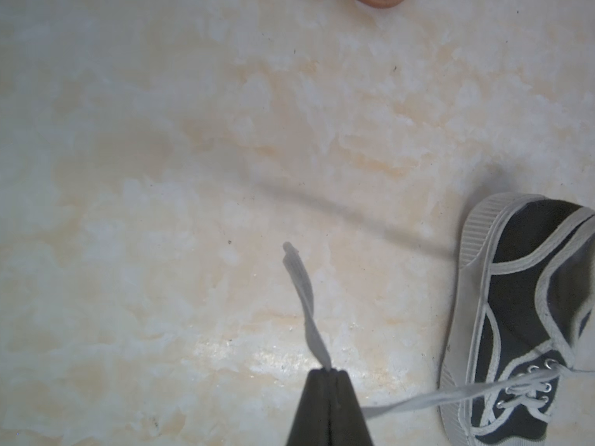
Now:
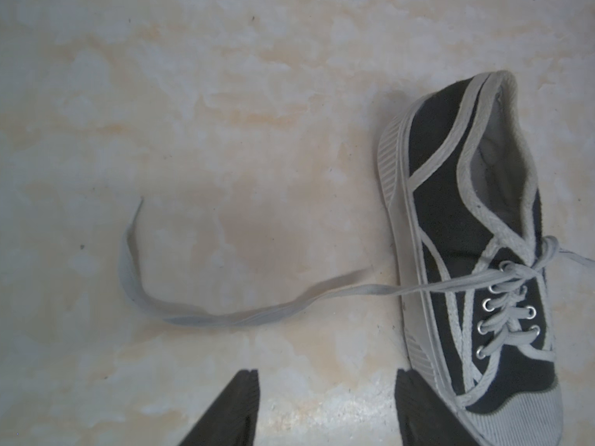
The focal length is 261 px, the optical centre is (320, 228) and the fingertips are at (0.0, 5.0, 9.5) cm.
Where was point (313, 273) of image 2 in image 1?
[386, 302]
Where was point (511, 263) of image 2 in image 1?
[556, 362]
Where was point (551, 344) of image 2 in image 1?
[552, 411]
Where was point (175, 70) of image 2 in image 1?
[322, 106]
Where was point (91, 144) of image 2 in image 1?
[248, 160]
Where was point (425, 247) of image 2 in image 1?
[487, 319]
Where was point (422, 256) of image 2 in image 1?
[482, 325]
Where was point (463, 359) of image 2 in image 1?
[486, 405]
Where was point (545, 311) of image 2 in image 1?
[557, 389]
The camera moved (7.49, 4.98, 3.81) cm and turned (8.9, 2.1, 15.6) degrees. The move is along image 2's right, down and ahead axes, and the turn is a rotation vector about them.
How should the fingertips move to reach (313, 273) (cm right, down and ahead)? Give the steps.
In image 1: (386, 302)
Lens distortion: small
With the camera's turn undone = (386, 302) rotated by (-8.9, -2.1, -15.6) degrees = (403, 326)
Parallax in x = 403 − 313 = 90 px
Pixels from centre = 403 − 320 = 83 px
Depth = (focal length × move right − pixels from centre × move ahead) / parallax = (261 × 7.49 − 83 × 3.81) / 90 = (1954.89 − 316.23) / 90 = 1638.66 / 90 = 18.2 cm
Right of the camera ≈ -0.5 cm
Down from the camera ≈ 2.9 cm
From the fingertips = (right, down, depth) − fingertips = (-0.5, 2.9, 18.2) − (0.0, 5.0, 9.5) = (-0.5, -2.1, 8.7) cm
Would closing now pinch that exact spot? no
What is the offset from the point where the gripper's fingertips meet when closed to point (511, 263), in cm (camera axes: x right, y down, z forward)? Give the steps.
In image 1: (556, 362)
Lens distortion: small, but non-square pixels can throw off triangulation
Depth ≈ 14.2 cm
Right of the camera = (x − centre x) × depth / focal length = (511 − 320) × 14.2 / 261 = 10.4 cm
Down from the camera = (y − centre y) × depth / focal length = (263 − 228) × 14.2 / 261 = 1.9 cm
From the fingertips = (right, down, depth) − fingertips = (10.4, 1.9, 14.2) − (0.0, 5.0, 9.5) = (10.4, -3.1, 4.7) cm
Would closing now pinch that exact spot? no
